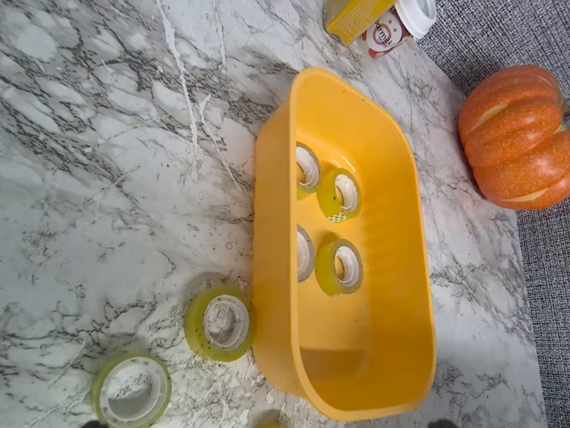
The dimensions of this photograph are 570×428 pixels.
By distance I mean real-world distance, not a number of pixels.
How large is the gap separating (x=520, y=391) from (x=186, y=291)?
56.9cm

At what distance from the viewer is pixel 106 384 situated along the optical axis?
0.512 ft

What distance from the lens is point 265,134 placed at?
0.269 metres

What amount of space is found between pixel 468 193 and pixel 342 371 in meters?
0.410

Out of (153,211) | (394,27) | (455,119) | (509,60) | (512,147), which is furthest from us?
(509,60)

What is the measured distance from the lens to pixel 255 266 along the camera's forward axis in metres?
0.240

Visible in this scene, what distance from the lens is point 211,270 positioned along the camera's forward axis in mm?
231

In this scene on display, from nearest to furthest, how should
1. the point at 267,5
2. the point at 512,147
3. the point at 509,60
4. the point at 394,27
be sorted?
the point at 267,5 → the point at 394,27 → the point at 512,147 → the point at 509,60

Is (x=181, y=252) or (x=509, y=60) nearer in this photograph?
(x=181, y=252)

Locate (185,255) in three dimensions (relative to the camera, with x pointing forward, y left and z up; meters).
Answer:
(0.221, 0.068, -0.028)

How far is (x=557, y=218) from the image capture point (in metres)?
0.692

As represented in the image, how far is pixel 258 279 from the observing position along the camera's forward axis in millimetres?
234

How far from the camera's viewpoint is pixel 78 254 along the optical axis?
17.9cm

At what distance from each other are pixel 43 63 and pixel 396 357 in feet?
1.074

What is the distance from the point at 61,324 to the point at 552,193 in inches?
24.53

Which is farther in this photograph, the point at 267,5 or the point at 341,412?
the point at 267,5

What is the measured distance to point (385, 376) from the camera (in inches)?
10.95

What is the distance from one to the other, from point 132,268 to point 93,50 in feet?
0.449

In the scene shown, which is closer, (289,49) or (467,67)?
(289,49)

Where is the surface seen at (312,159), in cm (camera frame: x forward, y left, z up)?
(30.7, -2.3, 4.4)

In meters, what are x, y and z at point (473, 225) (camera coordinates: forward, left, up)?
(0.552, -0.298, -0.021)

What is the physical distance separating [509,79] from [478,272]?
0.269 meters

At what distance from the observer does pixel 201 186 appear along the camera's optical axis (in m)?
0.245
